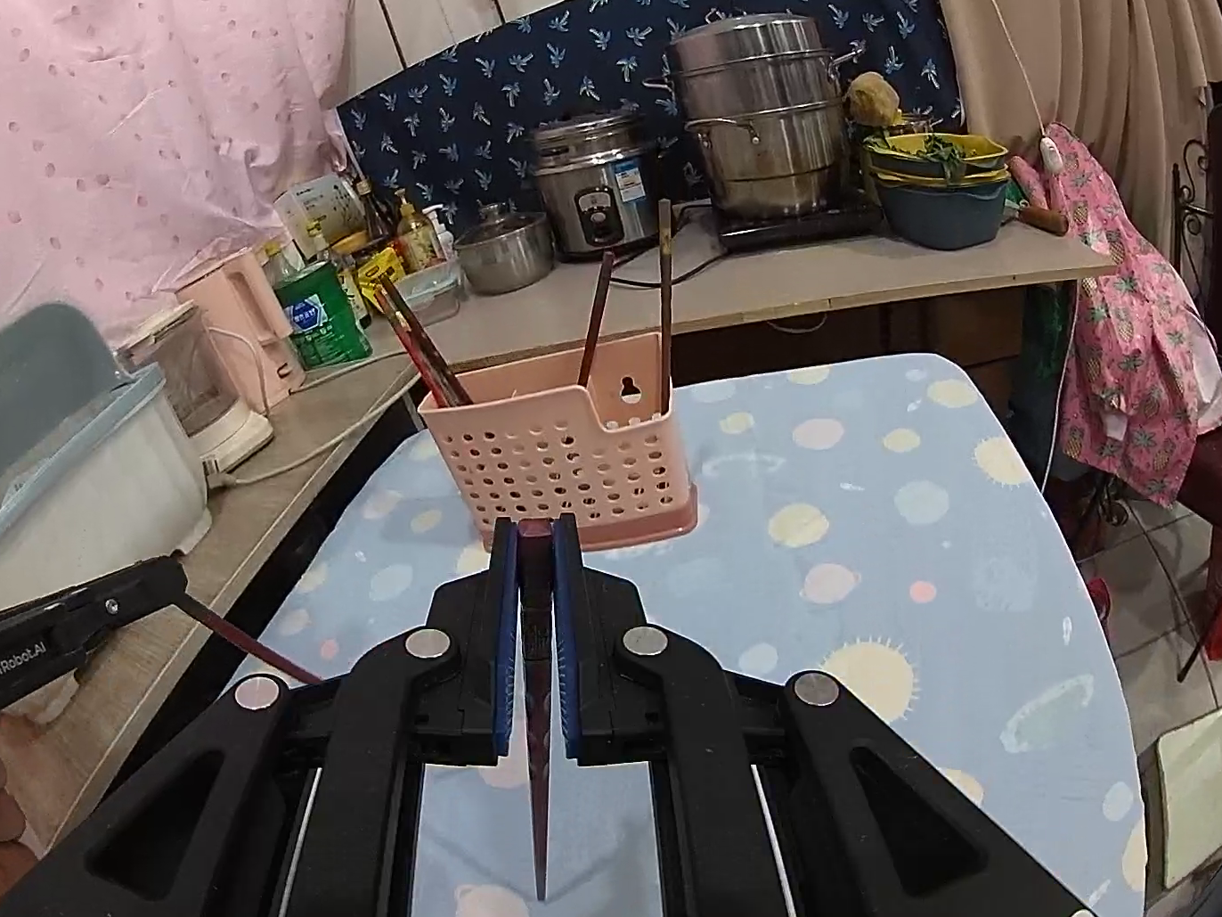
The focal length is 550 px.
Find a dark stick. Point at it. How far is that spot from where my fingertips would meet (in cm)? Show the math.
Where the fingertips would meet: pixel (541, 551), depth ≈ 12.9 cm
Dark stick: pixel (664, 257), depth ≈ 36.7 cm
Ahead = object depth - fingertip depth = 36.7 - 12.9 = 23.8 cm
Right of the fingertips ≈ 8.7 cm
Down from the fingertips ≈ -13.5 cm
Straight-line distance = sqrt(ahead^2 + right^2 + down^2) = sqrt(23.8^2 + 8.7^2 + (-13.5)^2) = 28.7 cm
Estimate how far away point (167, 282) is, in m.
0.777
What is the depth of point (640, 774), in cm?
25.6
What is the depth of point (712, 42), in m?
0.666
